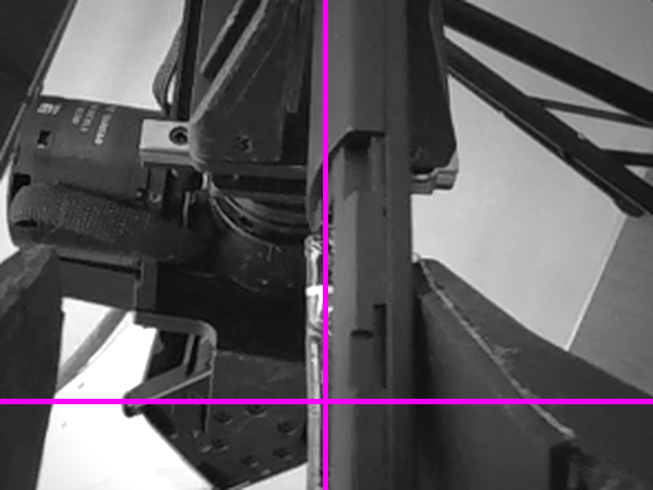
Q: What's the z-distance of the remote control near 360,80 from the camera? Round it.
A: About 14 cm
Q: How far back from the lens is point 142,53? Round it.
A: About 74 cm
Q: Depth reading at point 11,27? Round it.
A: About 48 cm
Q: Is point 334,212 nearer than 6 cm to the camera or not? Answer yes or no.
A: No
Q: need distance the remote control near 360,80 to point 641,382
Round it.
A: About 57 cm
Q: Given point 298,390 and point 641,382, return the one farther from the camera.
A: Point 641,382
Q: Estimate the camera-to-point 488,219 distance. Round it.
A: About 82 cm
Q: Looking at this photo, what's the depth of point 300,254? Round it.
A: About 31 cm
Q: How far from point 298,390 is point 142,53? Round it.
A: About 47 cm
